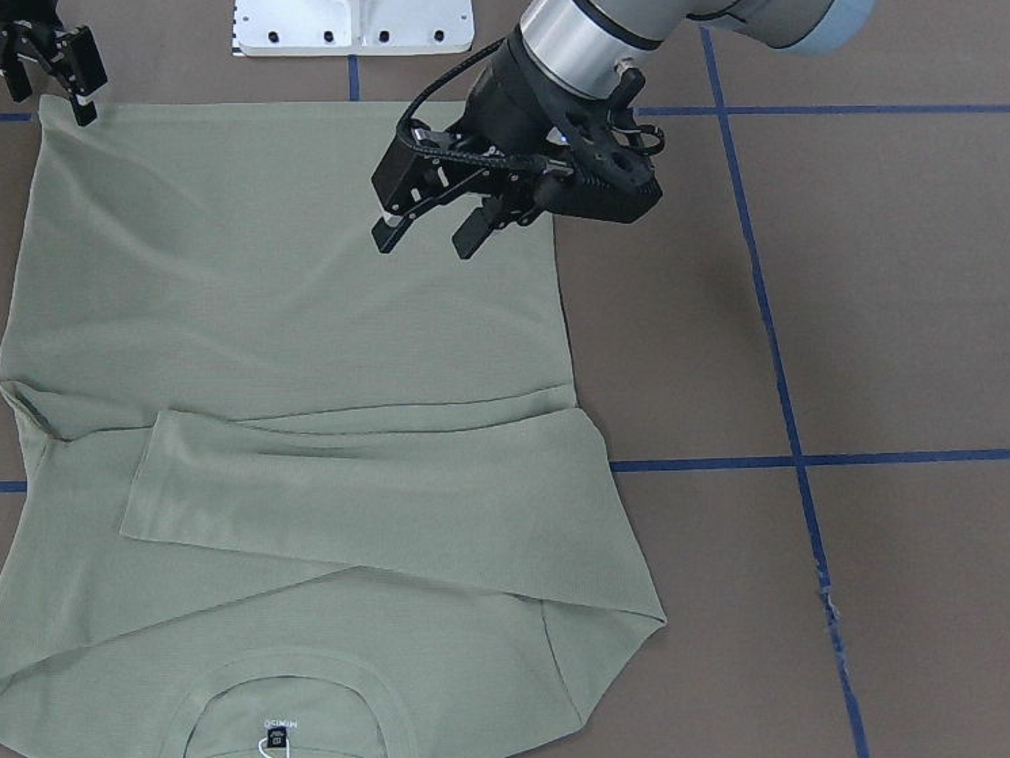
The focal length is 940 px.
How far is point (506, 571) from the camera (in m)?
0.781
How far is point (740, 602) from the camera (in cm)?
80.2
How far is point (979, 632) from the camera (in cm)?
80.0
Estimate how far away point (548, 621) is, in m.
0.770
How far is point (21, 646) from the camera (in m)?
0.747
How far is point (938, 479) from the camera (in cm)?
85.3
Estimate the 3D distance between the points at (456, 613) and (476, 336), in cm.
25.7
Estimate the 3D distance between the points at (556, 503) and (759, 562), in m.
0.183
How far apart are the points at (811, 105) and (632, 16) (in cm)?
61.6
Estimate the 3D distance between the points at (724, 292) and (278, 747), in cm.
58.6
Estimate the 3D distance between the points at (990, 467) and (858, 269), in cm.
22.4
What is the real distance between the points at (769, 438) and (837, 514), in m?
0.087
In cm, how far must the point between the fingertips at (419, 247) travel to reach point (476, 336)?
21.3
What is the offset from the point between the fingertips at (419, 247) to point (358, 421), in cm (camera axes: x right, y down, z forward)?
-5.6, 13.9, 15.5
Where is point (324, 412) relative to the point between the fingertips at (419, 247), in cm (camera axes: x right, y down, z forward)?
-8.7, 13.2, 16.0
